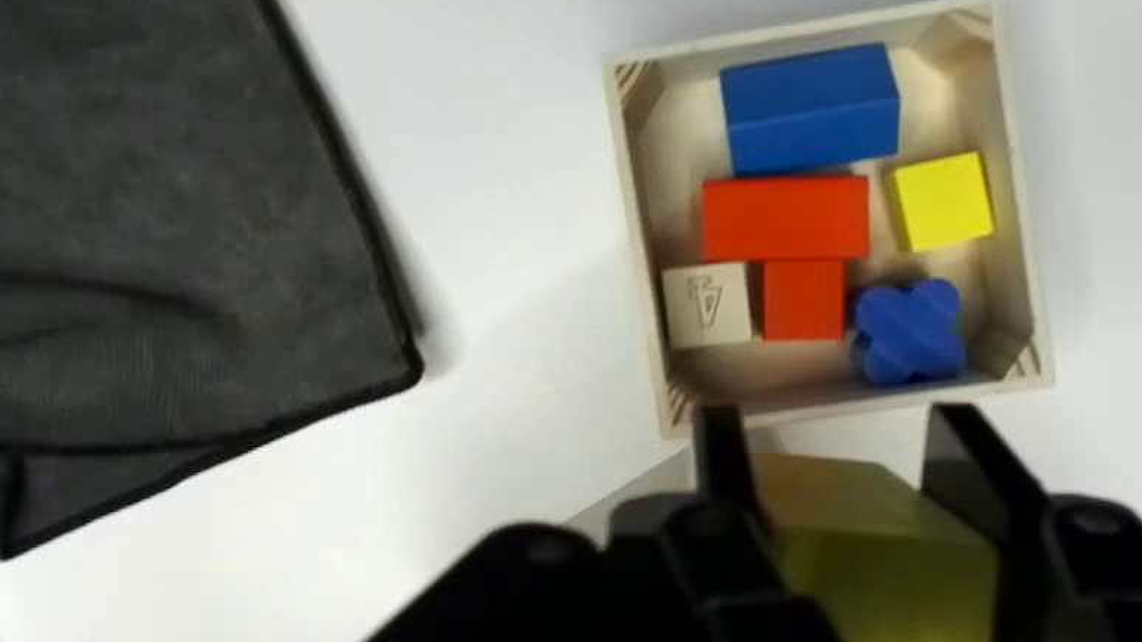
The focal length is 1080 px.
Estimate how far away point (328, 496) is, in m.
0.449
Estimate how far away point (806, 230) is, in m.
0.390
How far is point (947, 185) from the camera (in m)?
0.386
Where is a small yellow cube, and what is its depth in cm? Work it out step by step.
Position in the image: (945, 202)
Endpoints: (894, 213), (988, 194)
Size in the image = √((988 - 894)² + (213 - 194)²) = 96 px
Real size ≈ 3.4 cm
Distance = focal length × real size / size in the image = 1080 × 3.4 / 96 = 38.2 cm
